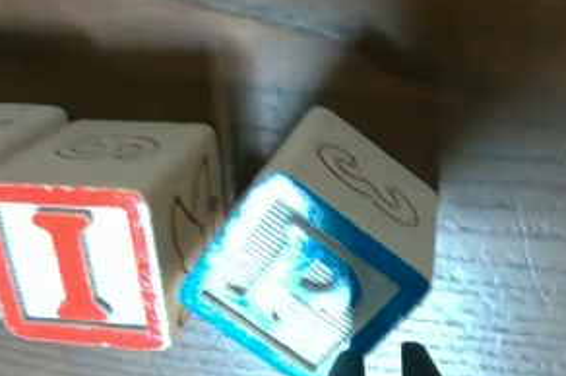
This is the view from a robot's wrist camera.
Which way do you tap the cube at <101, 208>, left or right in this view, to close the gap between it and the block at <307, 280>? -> right
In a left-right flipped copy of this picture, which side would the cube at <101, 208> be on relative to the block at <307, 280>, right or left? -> right
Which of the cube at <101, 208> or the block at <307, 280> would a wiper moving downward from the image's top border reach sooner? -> the cube
